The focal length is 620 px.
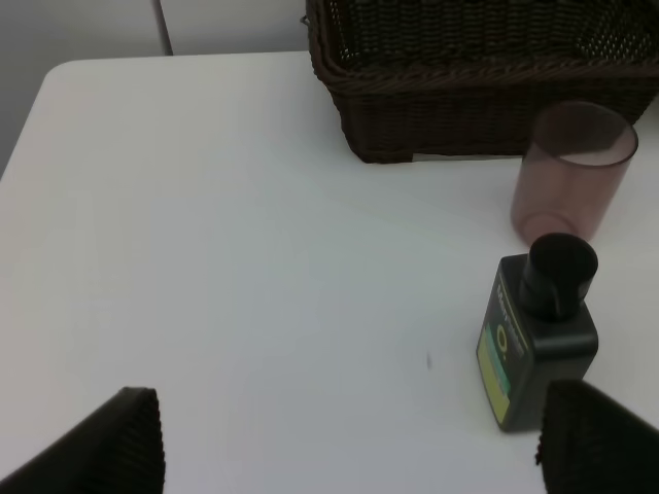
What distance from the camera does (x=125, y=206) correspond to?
1.710ft

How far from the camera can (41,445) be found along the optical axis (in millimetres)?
388

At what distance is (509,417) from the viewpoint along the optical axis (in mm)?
365

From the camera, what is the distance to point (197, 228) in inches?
19.81

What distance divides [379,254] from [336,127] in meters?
0.158

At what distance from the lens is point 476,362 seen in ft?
1.374

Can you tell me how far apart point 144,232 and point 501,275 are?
0.945 feet

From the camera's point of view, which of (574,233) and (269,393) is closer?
(269,393)

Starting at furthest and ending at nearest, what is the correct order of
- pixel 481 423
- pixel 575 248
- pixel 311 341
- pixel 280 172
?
pixel 280 172 → pixel 311 341 → pixel 481 423 → pixel 575 248

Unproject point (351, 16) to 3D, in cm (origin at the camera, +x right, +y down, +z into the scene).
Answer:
(2.3, -22.4, 62.2)

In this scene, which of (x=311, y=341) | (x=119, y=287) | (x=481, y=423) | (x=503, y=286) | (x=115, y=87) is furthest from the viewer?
(x=115, y=87)

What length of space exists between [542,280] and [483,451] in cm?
13.2

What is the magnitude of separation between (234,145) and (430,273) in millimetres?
220

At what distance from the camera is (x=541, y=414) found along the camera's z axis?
1.186 ft

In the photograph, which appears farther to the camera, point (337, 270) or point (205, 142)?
point (205, 142)

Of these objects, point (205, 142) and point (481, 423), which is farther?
point (205, 142)

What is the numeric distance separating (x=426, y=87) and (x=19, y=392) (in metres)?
0.349

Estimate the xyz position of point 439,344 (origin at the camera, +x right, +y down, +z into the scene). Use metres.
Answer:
(0.076, 0.068, 0.429)

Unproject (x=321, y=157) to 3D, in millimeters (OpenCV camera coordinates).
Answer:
(-5, -77, 556)

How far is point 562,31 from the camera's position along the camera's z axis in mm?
629

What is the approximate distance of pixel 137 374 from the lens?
41.9 cm

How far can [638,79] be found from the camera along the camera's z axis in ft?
1.529

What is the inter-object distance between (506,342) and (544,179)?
13.6 cm
